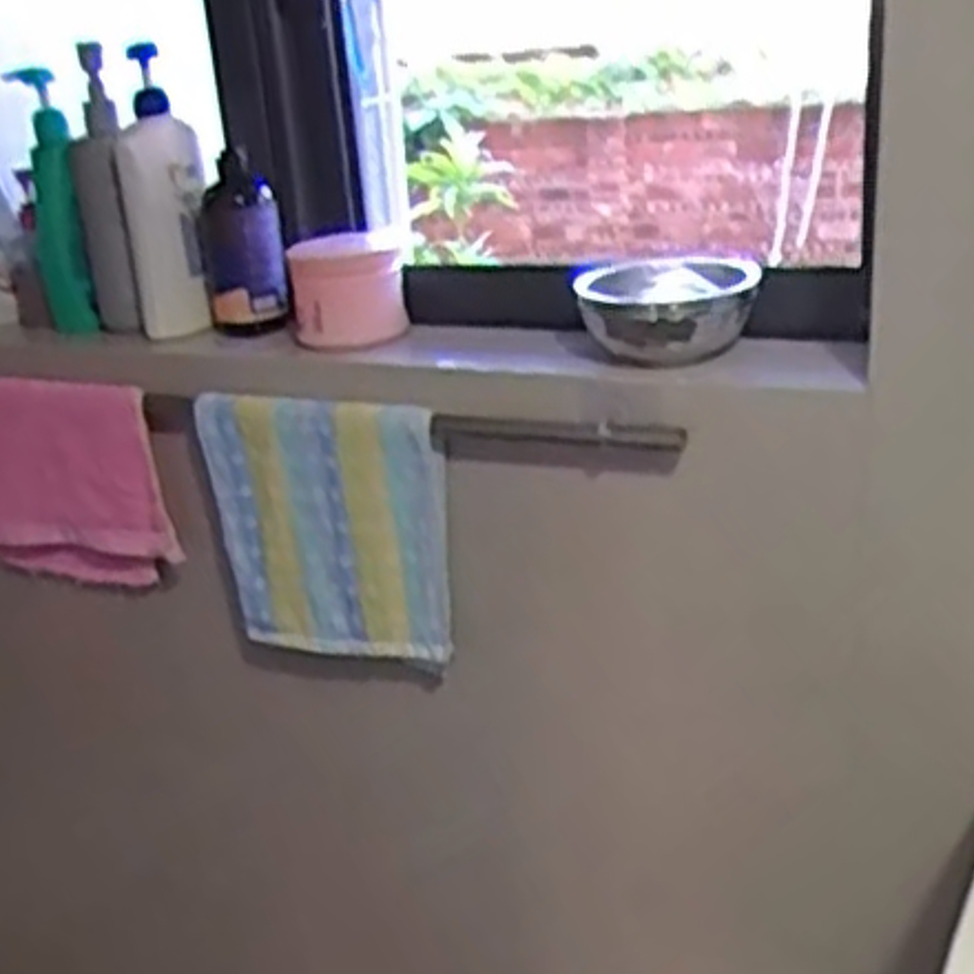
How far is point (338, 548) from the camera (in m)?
1.126
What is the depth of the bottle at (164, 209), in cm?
126.6
